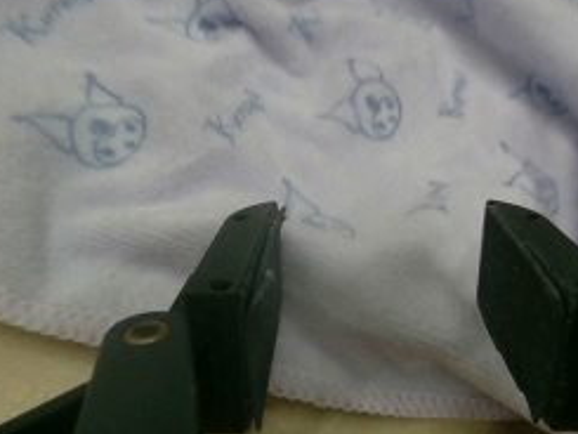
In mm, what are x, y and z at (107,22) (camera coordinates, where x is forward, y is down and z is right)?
(133, -49, -45)

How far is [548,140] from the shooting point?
166 millimetres

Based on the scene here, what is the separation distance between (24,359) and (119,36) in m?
0.082

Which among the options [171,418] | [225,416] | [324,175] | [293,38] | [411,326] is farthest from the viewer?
[293,38]

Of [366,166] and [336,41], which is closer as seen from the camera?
[366,166]

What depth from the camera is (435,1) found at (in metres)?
0.173

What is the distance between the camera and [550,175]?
160mm

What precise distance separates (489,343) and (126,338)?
0.075m

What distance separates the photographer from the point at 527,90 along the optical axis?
17.2 centimetres

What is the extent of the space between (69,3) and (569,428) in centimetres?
14.0

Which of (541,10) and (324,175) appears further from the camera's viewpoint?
(541,10)

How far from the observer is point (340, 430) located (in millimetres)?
99

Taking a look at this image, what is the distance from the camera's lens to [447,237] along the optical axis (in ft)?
0.399

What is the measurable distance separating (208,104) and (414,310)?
0.229 ft

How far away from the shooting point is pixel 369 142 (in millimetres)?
141

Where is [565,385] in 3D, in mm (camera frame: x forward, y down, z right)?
(68, 24, 38)

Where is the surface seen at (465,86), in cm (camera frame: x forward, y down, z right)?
(16.8, -4.4, 6.0)

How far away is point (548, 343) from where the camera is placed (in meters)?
0.069

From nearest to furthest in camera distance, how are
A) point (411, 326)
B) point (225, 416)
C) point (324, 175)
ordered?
point (225, 416), point (411, 326), point (324, 175)

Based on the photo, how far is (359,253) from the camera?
0.107m

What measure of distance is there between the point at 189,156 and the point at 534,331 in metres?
0.078

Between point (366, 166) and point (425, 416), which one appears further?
point (366, 166)

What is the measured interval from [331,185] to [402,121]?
0.137 feet
